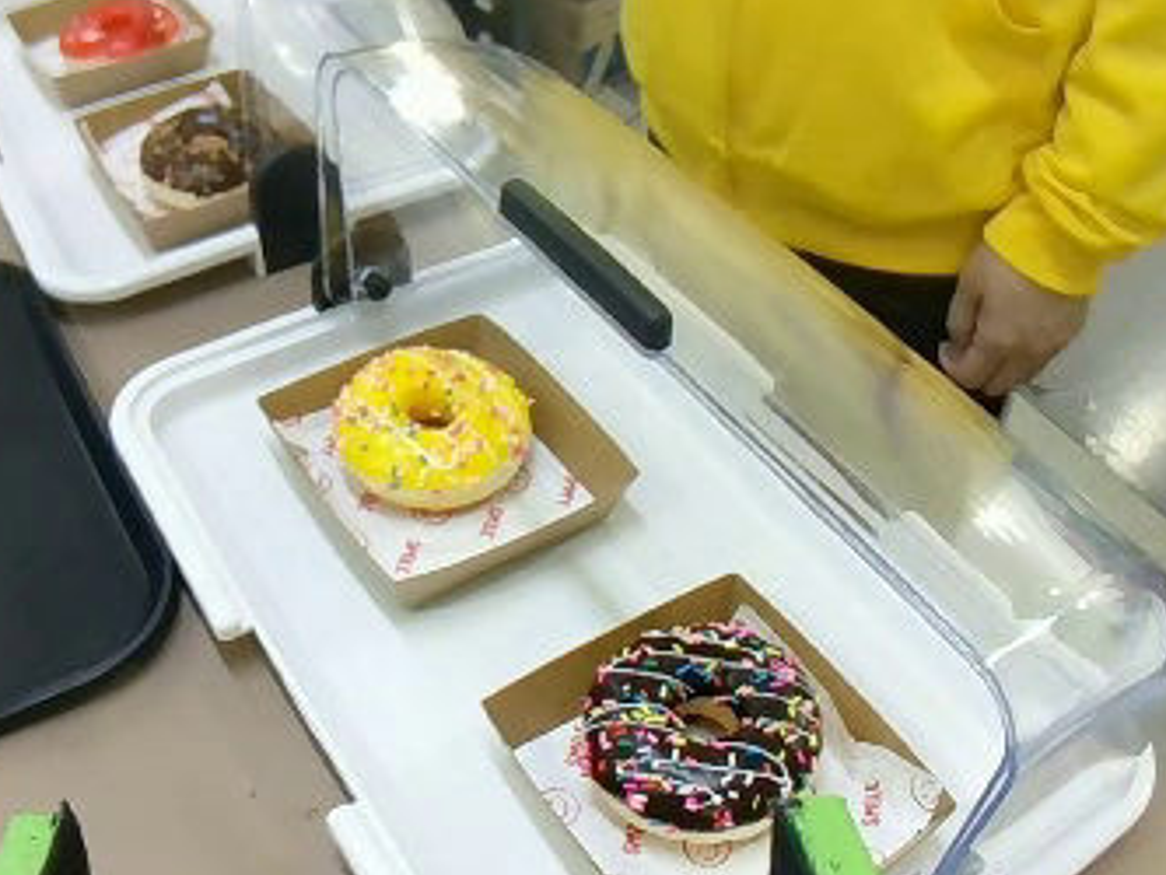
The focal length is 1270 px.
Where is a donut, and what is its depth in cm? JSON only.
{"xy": [698, 722], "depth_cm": 46.6}
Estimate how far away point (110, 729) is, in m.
0.506
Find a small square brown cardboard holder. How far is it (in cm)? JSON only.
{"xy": [565, 425], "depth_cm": 60.6}
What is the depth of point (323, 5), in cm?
59.5
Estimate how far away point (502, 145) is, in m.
0.503
